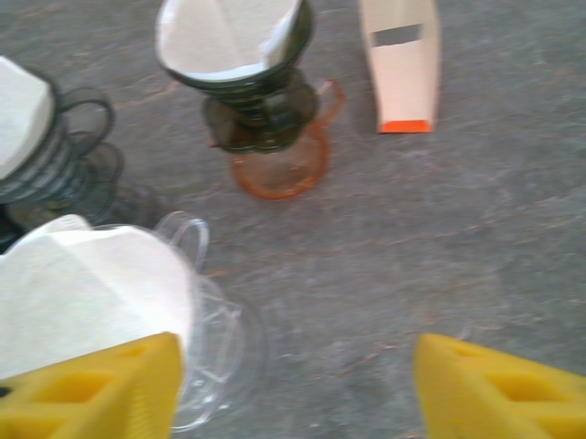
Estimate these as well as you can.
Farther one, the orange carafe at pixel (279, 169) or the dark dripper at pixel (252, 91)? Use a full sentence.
Of the orange carafe at pixel (279, 169) and the dark dripper at pixel (252, 91), the one sitting further away is the orange carafe.

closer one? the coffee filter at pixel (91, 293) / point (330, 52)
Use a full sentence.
Between point (330, 52) and the coffee filter at pixel (91, 293), the nearer to the camera turns out to be the coffee filter at pixel (91, 293).

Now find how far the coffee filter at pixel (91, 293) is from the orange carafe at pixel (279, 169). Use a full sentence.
The vector from the orange carafe at pixel (279, 169) to the coffee filter at pixel (91, 293) has a length of 220 mm.

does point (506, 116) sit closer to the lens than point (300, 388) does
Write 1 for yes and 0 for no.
0

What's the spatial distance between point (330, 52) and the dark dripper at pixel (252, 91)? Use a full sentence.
Going straight from point (330, 52) to the dark dripper at pixel (252, 91) covers 256 mm.

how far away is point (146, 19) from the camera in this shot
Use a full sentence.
The range from the camera to point (146, 19) is 516 mm.

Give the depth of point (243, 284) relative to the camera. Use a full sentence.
Point (243, 284) sits 334 mm from the camera.

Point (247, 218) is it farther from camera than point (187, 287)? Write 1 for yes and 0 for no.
1

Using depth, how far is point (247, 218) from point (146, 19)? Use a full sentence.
Point (247, 218) and point (146, 19) sit about 368 mm from each other.

